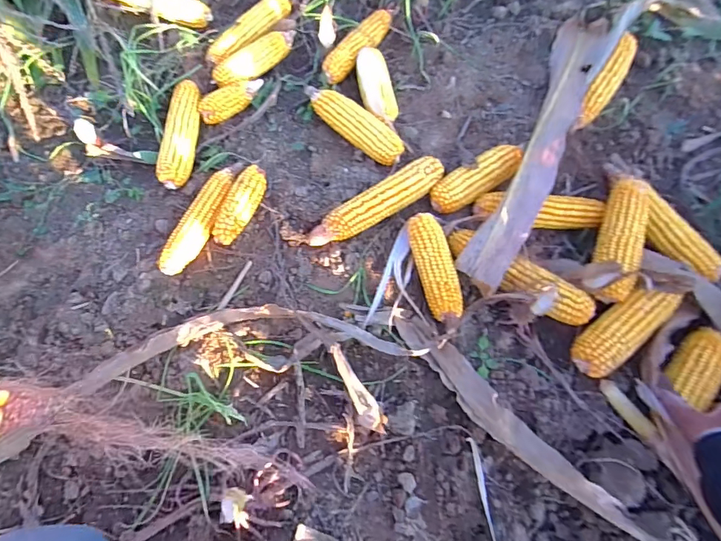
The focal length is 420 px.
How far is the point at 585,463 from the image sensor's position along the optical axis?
1.892 ft

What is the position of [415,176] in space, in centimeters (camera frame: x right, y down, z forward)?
(7.6, -13.9, 61.6)

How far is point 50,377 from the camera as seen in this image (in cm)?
54.2

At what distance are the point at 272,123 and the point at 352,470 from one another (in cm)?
53.4

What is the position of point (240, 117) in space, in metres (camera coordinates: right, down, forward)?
(-0.209, -0.266, 0.690)

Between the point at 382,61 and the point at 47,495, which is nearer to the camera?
the point at 47,495

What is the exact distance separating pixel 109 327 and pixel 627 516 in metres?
0.671

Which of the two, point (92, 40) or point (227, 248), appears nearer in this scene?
point (227, 248)

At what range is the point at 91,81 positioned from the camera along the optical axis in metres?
0.683

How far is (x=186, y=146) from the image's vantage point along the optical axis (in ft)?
2.026

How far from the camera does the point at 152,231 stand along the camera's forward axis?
23.81 inches

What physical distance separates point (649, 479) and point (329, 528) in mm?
388

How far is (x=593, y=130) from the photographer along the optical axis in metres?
0.745

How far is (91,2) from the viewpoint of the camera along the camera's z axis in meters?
0.683

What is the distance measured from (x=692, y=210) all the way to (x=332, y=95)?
0.569 m

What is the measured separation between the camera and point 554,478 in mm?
548

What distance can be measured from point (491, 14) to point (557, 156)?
0.388 meters

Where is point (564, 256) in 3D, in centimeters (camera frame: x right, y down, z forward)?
(28.5, -2.4, 64.3)

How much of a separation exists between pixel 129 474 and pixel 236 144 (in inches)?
19.37

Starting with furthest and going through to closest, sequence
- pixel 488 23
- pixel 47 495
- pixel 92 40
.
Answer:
pixel 488 23, pixel 92 40, pixel 47 495

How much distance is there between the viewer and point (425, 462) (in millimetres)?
565

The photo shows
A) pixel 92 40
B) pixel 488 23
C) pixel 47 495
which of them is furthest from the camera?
pixel 488 23

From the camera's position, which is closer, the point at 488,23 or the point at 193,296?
the point at 193,296
